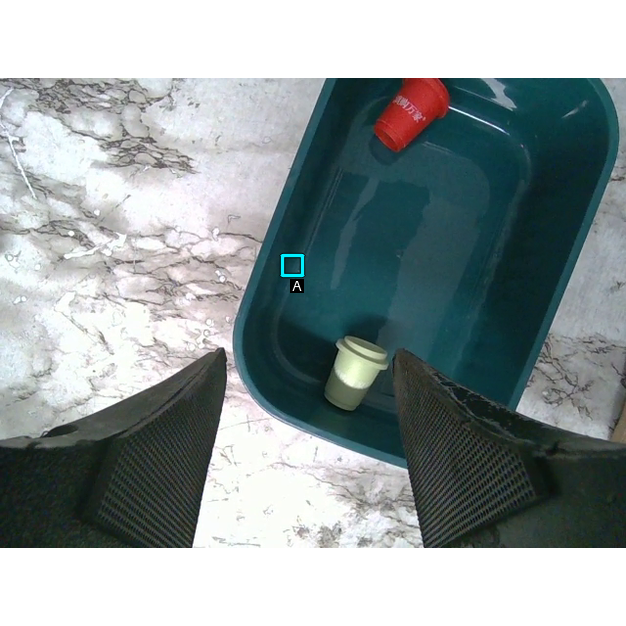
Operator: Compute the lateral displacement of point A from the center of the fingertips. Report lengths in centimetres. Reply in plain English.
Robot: About 1.0 centimetres left.
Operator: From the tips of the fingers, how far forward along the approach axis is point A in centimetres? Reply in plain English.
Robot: 11.5 centimetres ahead.
